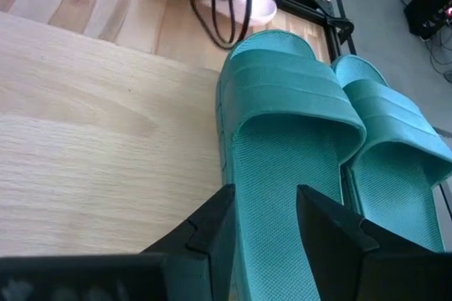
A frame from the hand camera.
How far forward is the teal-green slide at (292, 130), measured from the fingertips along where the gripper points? 0.111 m.
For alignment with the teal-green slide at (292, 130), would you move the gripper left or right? Right.
